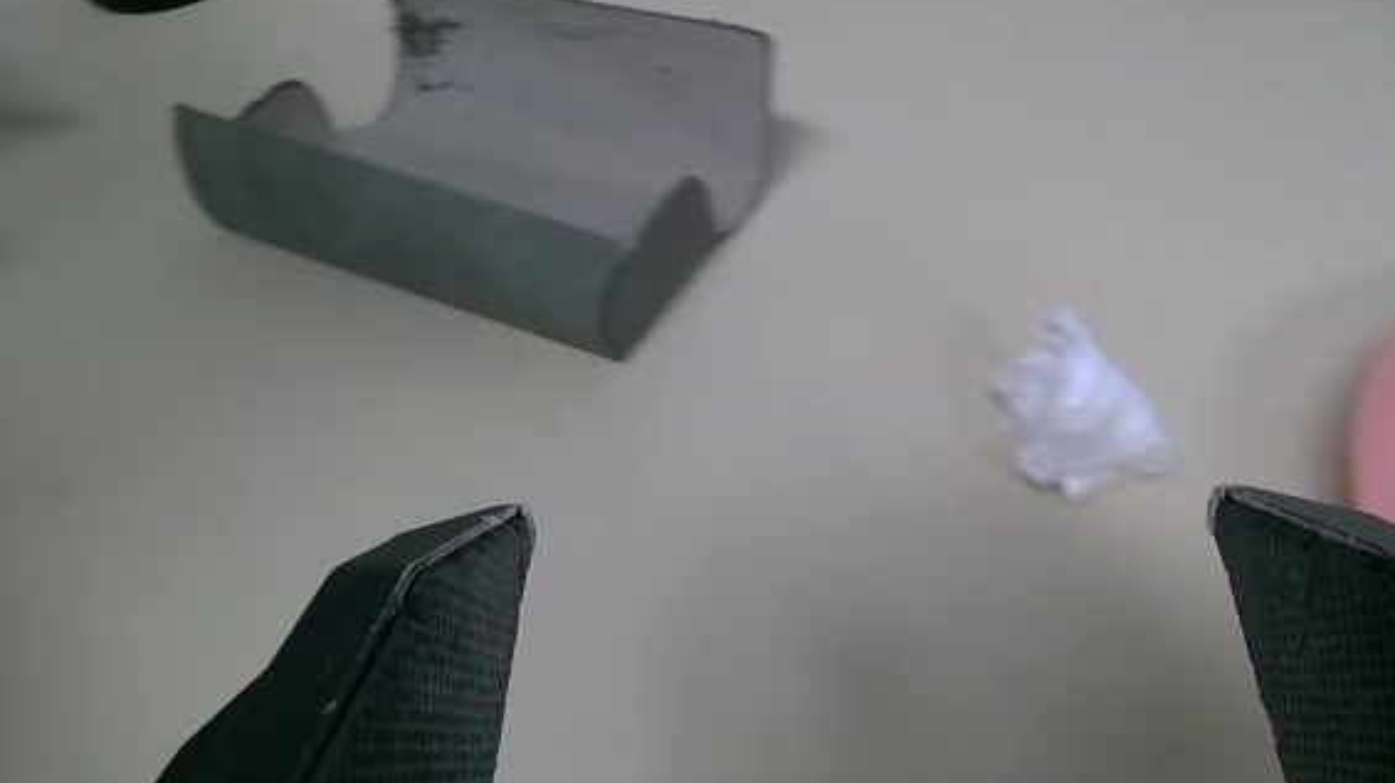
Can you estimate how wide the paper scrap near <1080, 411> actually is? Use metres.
My estimate is 0.034 m.
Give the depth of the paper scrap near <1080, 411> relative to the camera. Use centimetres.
Roughly 21.7 cm from the viewpoint.
